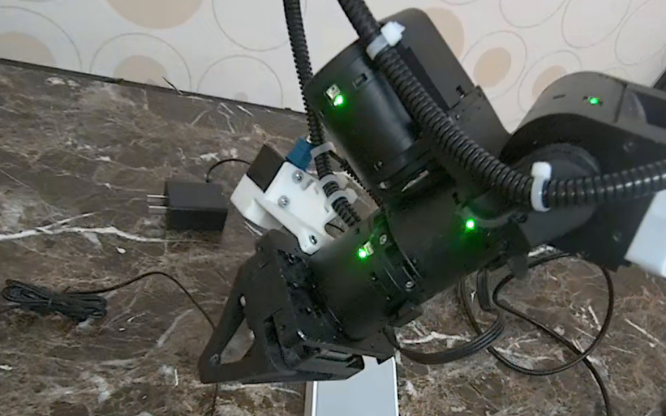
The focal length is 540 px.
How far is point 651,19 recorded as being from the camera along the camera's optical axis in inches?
30.99

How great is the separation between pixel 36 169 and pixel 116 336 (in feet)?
0.560

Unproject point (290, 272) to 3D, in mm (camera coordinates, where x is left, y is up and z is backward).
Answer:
(22, -35, -300)

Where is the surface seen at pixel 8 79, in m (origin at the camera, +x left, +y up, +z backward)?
(0.298, 0.107, -0.563)

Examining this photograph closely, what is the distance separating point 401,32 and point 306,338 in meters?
0.146

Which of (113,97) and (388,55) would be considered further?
(113,97)

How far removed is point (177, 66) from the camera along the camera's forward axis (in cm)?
66.7

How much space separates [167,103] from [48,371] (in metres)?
0.319

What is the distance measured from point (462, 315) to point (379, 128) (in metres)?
0.328

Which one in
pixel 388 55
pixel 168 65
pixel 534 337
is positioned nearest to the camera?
pixel 388 55

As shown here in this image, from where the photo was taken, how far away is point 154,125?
1.924 ft

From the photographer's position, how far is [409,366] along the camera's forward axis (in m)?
0.473

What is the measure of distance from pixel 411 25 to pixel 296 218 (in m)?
0.139

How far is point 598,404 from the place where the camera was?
1.694 feet

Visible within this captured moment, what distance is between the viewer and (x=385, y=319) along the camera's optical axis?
29.7 centimetres

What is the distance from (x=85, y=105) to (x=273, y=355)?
383 millimetres

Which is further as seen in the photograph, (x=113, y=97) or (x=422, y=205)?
(x=113, y=97)

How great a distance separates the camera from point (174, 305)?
1.454 ft

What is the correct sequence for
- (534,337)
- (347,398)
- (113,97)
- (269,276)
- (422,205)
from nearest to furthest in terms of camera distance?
(422,205), (269,276), (347,398), (534,337), (113,97)

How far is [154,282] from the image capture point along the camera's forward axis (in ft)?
1.483

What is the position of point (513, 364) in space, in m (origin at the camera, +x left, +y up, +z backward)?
(-0.180, -0.147, -0.513)

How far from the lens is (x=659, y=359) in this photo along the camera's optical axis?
60.1 cm

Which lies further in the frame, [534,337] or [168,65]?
[168,65]
